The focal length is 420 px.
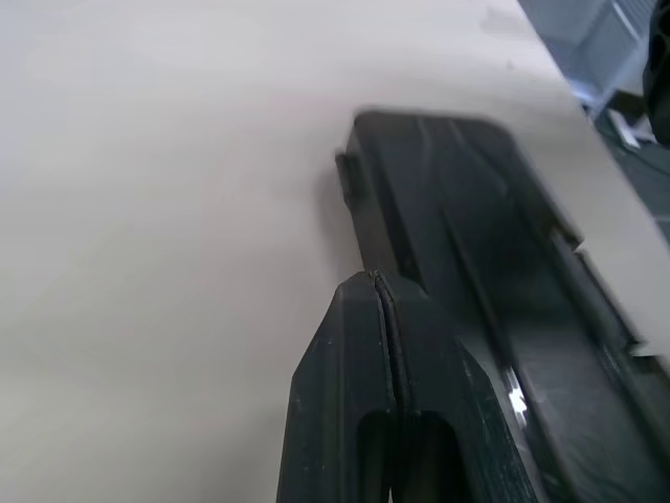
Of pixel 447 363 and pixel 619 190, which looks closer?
pixel 447 363

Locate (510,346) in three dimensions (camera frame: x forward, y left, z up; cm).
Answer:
(11.2, -4.8, -2.6)

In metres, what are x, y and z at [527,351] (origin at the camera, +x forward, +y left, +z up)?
(0.112, -0.053, -0.027)

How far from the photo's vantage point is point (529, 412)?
0.10m

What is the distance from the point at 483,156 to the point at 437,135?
0.02 metres

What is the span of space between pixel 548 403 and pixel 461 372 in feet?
0.19

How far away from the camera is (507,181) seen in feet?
0.52

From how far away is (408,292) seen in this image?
0.08 metres

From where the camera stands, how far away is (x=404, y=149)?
157mm

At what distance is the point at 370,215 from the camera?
0.14 metres

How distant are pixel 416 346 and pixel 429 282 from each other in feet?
0.18

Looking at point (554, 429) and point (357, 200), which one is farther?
point (357, 200)

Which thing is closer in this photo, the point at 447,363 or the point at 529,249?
the point at 447,363

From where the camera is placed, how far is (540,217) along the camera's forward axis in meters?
0.15

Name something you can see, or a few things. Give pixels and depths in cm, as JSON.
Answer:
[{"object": "case", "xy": [472, 241], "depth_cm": 13.4}]

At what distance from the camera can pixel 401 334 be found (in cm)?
6.6

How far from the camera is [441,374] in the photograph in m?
0.06
